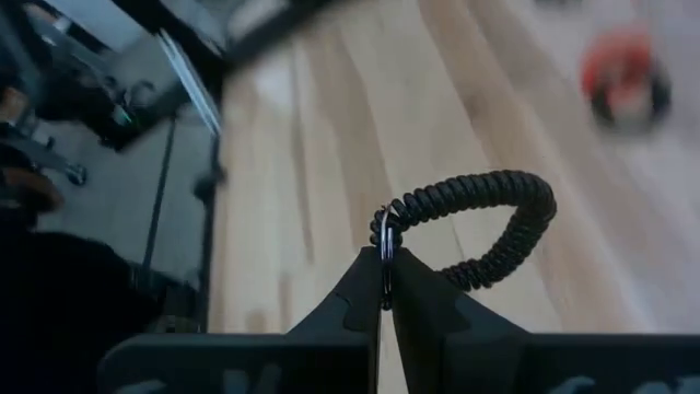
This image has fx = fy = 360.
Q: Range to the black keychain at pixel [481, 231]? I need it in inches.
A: 10.8 inches.
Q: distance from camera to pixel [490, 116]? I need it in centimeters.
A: 31.4 centimeters.
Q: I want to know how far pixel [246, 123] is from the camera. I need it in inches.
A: 20.1 inches.
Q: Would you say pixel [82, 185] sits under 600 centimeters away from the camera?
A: Yes.
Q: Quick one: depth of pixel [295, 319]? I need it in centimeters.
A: 32.5 centimeters.
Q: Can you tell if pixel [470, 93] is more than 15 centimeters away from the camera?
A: Yes.
